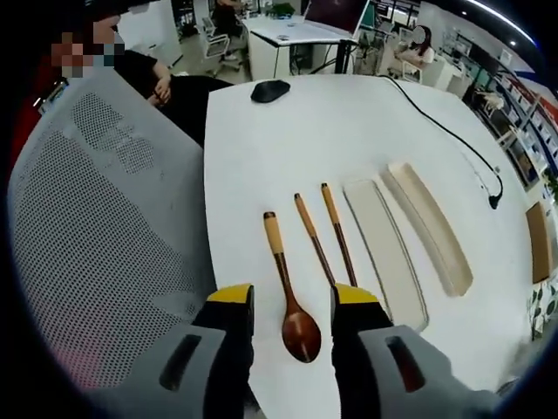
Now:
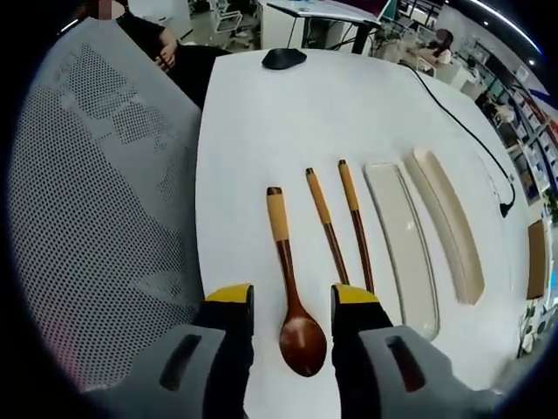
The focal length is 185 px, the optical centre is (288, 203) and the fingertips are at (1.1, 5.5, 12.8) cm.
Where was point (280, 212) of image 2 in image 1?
[275, 231]
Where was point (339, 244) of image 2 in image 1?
[325, 253]
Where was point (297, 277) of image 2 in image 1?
[292, 282]
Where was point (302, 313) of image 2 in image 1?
[299, 310]
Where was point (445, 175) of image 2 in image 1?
[422, 183]
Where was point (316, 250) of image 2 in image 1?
[306, 260]
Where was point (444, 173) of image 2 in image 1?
[421, 181]
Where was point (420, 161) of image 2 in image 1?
[396, 174]
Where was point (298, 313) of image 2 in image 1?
[295, 310]
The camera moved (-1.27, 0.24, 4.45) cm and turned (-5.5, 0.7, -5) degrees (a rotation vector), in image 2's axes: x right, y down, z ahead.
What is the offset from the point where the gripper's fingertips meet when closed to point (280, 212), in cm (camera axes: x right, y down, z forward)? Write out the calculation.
Same point in image 1: (275, 231)
Lens distortion: small
Without the rotation = (275, 231) rotated by (5.5, -0.7, 5) degrees = (271, 212)
Shift in x = 271 - 280 = -9 px, too small to triangulate
Depth by eye ≈ 17.5 cm
Right of the camera = (x - centre x) * depth / focal length = (280 - 288) * 17.5 / 185 = -0.8 cm
Down from the camera = (y - centre y) * depth / focal length = (212 - 203) * 17.5 / 185 = 0.9 cm
Offset = (right, down, depth) - fingertips = (-0.8, 0.9, 17.5) - (1.1, 5.5, 12.8) = (-1.9, -4.6, 4.7) cm
Between the fingers? no
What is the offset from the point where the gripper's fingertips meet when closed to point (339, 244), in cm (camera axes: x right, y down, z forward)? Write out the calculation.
Same point in image 1: (325, 253)
Lens distortion: small
Without the rotation = (325, 253) rotated by (5.5, -0.7, 5) degrees = (318, 237)
Shift in x = 318 - 339 = -21 px
Pixels from centre = 318 - 288 = 30 px
Depth = (focal length * move right - pixels from centre * move ahead) / shift = (185 * (-1.27) - 30 * 4.45) / (-21) = (-234.95 - 133.5) / (-21) = -368.45 / (-21) = 17.5 cm
Right of the camera ≈ 5.1 cm
Down from the camera ≈ 4.1 cm
Offset = (right, down, depth) - fingertips = (5.1, 4.1, 17.5) - (1.1, 5.5, 12.8) = (4.0, -1.4, 4.7) cm
Between the fingers? no
